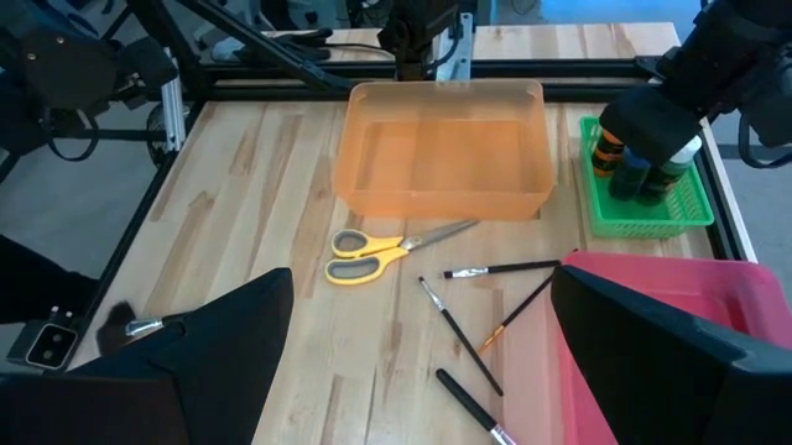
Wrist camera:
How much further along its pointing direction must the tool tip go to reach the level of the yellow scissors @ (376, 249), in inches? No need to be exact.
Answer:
I'd say 14 inches.
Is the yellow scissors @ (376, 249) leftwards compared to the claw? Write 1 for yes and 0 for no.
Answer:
1
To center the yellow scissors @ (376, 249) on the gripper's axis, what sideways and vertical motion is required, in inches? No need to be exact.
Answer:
Shift 1 inch to the left and 6 inches down.
